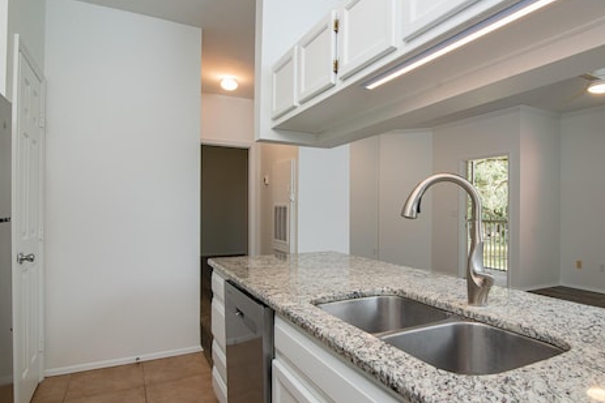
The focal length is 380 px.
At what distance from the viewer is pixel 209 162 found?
355 inches

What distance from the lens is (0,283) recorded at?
5.83ft

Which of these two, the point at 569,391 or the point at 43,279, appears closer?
the point at 569,391

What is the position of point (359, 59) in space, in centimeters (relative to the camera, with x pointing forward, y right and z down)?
(153, 24, -58)

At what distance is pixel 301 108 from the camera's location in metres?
2.08

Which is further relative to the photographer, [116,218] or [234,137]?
[234,137]

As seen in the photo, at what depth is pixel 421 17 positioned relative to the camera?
1.18 metres

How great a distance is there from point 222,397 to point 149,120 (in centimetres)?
226

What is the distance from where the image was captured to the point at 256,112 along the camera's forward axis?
8.29 ft

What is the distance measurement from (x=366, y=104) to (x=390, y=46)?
0.62 m

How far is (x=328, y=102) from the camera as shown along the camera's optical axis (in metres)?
1.91

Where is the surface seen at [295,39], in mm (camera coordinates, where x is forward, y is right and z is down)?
(2599, -29, -1092)

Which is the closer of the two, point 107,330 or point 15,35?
point 15,35

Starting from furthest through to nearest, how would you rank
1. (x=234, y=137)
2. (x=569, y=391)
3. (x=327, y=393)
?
(x=234, y=137) > (x=327, y=393) > (x=569, y=391)

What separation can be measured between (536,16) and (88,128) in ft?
10.3

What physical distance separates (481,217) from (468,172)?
5.23m

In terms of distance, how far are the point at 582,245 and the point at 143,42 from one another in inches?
240

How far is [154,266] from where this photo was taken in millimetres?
3293

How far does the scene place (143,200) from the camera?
3276mm

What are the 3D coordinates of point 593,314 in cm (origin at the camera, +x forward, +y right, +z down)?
(106, 89, 35)

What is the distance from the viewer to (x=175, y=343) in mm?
3335

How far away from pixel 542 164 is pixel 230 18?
15.5 feet

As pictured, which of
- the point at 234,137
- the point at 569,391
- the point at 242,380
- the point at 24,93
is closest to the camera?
the point at 569,391
